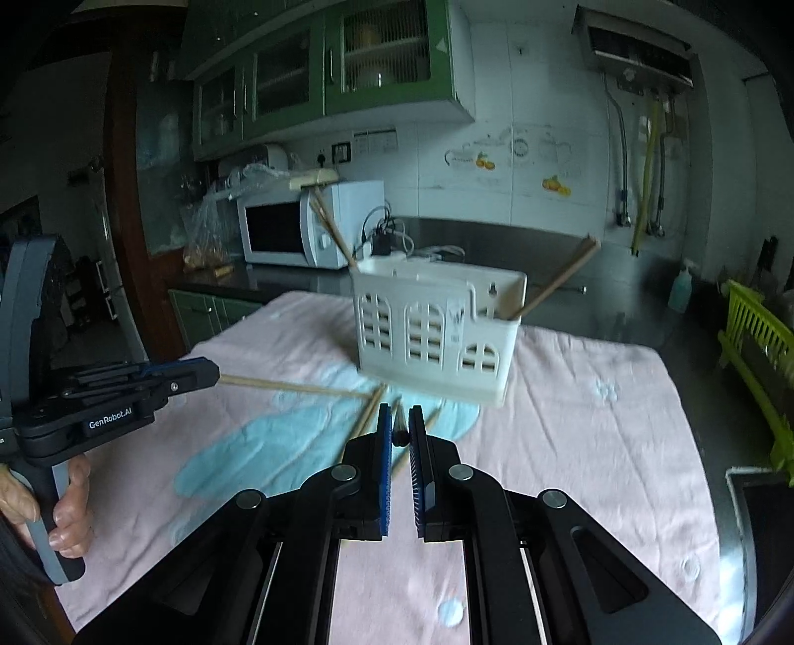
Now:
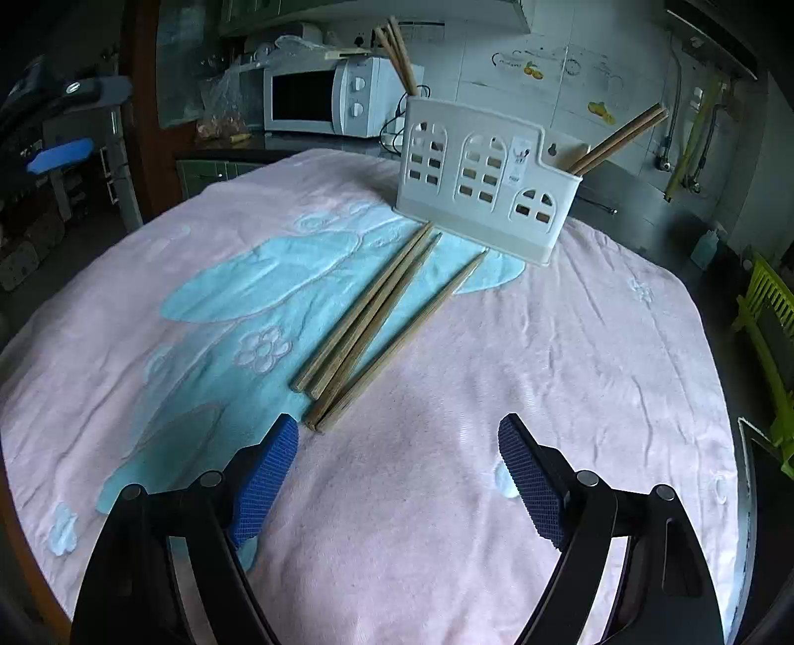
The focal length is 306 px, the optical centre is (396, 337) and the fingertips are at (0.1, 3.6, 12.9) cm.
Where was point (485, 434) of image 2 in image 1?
[430, 583]
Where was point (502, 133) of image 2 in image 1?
[436, 299]
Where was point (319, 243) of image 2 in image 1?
[295, 422]
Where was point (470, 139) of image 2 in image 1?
[409, 308]
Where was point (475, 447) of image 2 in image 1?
[421, 593]
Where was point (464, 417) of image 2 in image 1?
[413, 571]
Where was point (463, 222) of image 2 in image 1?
[418, 380]
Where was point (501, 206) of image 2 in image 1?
[449, 364]
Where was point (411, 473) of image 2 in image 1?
[372, 613]
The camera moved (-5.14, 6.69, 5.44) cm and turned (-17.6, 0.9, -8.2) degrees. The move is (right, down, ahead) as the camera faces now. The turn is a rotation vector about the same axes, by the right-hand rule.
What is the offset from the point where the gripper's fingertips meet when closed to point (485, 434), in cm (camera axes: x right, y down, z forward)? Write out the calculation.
In image 1: (430, 583)
Lens distortion: too large to triangulate
Estimated depth ≈ 16.4 cm
Right of the camera ≈ 5.1 cm
Down from the camera ≈ 5.6 cm
From the fingertips = (right, down, depth) - fingertips = (5.1, 5.6, 16.4) - (0.1, 3.6, 12.9) = (5.0, 2.0, 3.5) cm
Between the fingers? no
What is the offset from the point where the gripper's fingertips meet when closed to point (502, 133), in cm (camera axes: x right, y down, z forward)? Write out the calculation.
In image 1: (436, 299)
Lens distortion: too large to triangulate
Estimated depth ≈ 22.7 cm
Right of the camera ≈ 10.0 cm
Down from the camera ≈ -19.1 cm
From the fingertips = (right, down, depth) - fingertips = (10.0, -19.1, 22.7) - (0.1, 3.6, 12.9) = (9.9, -22.7, 9.8) cm
Between the fingers? no
